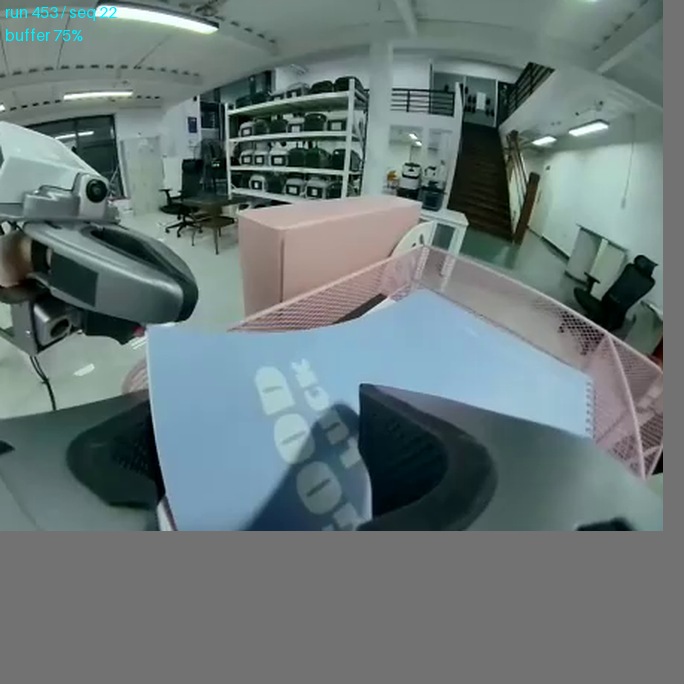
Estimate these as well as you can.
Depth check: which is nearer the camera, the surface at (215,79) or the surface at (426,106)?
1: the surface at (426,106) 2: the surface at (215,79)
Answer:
2: the surface at (215,79)
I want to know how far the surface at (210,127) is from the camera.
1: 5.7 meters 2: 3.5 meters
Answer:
1: 5.7 meters
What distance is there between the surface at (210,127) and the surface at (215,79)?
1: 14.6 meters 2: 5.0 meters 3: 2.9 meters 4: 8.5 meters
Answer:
3: 2.9 meters
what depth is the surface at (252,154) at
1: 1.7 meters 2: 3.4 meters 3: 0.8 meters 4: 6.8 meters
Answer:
2: 3.4 meters
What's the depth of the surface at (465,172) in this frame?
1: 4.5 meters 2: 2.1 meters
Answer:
1: 4.5 meters
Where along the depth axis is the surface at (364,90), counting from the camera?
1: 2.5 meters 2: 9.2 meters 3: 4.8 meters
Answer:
1: 2.5 meters
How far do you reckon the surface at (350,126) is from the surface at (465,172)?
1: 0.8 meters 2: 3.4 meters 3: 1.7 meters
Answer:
2: 3.4 meters
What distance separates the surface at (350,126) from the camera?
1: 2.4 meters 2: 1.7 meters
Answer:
1: 2.4 meters
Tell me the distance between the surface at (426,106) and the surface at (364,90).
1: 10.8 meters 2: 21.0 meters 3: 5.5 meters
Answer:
3: 5.5 meters
